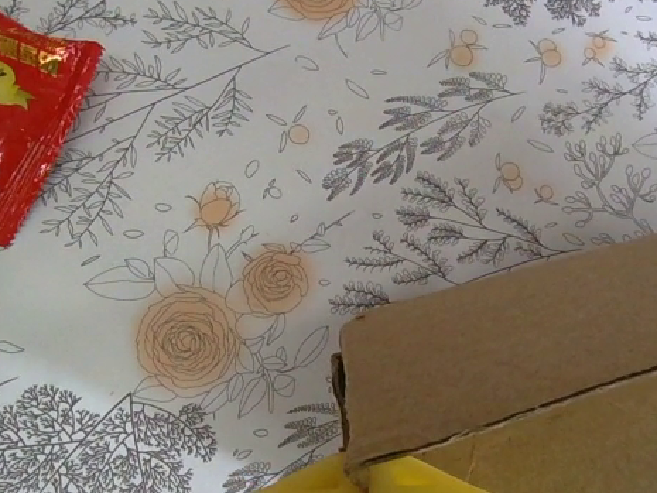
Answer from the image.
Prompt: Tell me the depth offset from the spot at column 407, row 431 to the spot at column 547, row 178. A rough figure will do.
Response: about 18 cm

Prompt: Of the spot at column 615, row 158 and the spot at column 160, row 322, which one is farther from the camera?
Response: the spot at column 615, row 158

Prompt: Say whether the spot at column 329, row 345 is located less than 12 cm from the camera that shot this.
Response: nope

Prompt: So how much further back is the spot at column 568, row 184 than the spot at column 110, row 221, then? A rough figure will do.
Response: about 4 cm

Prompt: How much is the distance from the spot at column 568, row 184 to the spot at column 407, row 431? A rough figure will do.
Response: about 22 cm

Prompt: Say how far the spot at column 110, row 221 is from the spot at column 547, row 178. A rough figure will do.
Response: about 19 cm

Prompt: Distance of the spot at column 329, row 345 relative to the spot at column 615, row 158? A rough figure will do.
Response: about 17 cm

